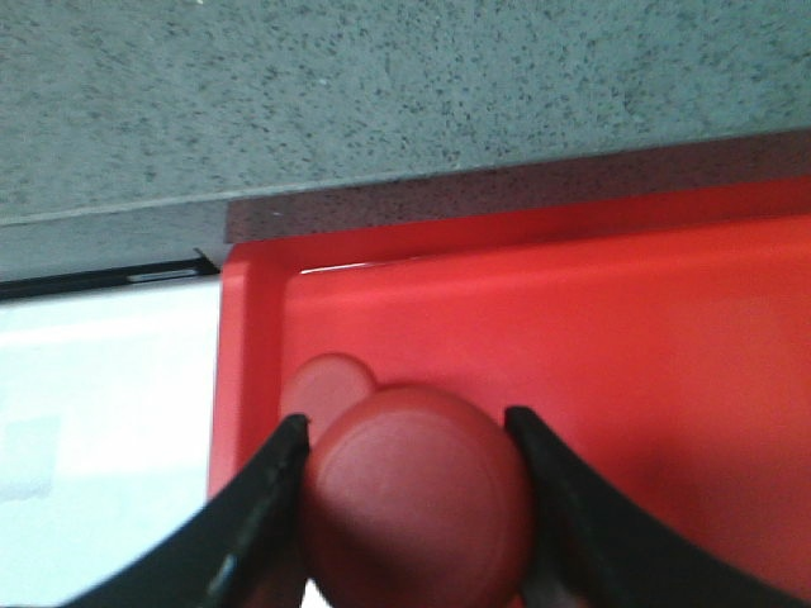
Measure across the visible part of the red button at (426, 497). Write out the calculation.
True size ≈ 3.3 cm
Opposite edges: (302, 497), (530, 497)
Apparent size = 530 - 302 = 228 px
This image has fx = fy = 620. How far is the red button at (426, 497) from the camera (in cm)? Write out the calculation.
Depth = focal length × true size / apparent size = 620 × 3.3 / 228 = 9.0 cm
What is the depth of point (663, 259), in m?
0.318
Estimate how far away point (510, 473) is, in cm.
8.9
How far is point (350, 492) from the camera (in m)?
0.088
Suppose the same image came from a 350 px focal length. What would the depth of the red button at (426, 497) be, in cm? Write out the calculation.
Depth = focal length × true size / apparent size = 350 × 3.3 / 228 = 5.1 cm
